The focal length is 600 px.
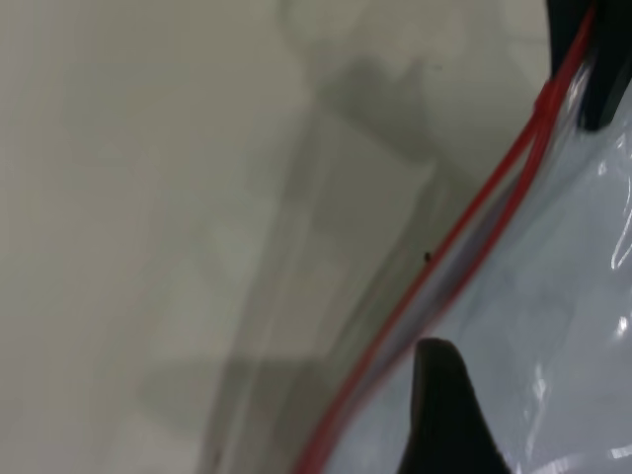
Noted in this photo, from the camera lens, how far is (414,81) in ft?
1.051

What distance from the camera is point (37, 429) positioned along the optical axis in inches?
10.69

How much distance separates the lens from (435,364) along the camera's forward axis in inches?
4.38

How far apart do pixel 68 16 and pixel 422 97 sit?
0.181 m

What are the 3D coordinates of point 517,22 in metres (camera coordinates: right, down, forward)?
(0.106, -0.120, 0.330)

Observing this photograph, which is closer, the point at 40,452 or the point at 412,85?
the point at 40,452

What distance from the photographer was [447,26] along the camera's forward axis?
0.328 metres

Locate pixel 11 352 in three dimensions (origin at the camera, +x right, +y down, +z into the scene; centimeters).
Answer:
(-14.0, 4.8, 27.4)

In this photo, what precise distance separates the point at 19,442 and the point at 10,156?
0.131 metres

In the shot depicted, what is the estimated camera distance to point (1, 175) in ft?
0.933

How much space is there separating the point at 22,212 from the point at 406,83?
199 mm

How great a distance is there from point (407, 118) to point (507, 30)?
0.252 feet

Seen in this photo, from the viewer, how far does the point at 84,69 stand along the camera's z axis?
11.69 inches

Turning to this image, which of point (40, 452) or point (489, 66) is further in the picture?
point (489, 66)

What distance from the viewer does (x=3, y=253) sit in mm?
280

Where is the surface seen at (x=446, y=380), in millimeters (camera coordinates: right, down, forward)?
(22, 24, 106)

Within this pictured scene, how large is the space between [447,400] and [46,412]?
23.0 cm

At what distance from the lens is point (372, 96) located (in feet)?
1.035

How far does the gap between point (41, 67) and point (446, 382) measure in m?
0.269

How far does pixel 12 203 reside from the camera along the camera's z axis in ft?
0.927
